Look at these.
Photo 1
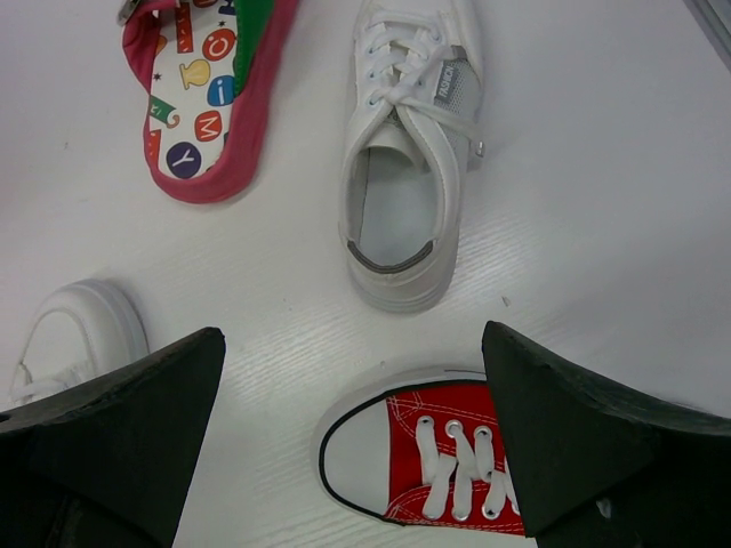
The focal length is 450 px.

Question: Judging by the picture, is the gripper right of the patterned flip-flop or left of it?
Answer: right

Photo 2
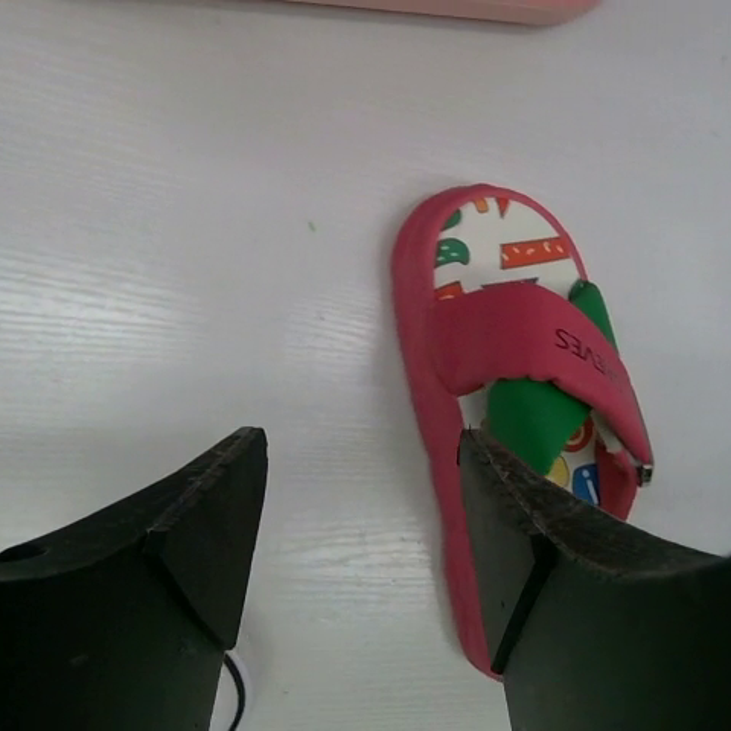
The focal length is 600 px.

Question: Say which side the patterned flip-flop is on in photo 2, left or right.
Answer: right

